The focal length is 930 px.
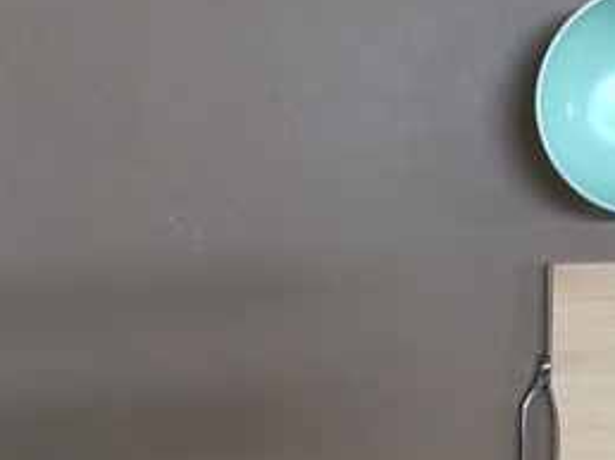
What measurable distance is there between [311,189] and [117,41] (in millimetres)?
152

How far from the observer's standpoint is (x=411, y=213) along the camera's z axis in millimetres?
584

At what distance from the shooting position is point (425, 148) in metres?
0.581

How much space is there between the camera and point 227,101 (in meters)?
0.584

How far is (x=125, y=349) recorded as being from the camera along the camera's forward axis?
599 millimetres

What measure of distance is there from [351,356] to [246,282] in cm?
8.2

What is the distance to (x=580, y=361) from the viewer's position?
1.889ft

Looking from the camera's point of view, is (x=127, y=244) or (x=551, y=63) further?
(x=127, y=244)

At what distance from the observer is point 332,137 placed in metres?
0.583

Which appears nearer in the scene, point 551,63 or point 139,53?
point 551,63

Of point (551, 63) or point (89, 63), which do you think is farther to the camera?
point (89, 63)

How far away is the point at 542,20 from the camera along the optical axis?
0.571 metres

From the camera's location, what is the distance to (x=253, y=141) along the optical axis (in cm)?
58.5

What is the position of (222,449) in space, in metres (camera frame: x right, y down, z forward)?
(-0.055, 0.143, 0.601)

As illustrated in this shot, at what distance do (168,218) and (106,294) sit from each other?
0.209 feet

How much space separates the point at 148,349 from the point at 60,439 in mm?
85

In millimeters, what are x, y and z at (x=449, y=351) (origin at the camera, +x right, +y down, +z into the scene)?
(92, 78, 590)

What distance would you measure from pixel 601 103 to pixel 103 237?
0.324m

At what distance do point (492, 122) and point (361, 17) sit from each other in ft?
0.343

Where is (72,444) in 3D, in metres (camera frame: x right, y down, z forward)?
(-0.153, 0.141, 0.606)

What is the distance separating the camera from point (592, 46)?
55.1 cm
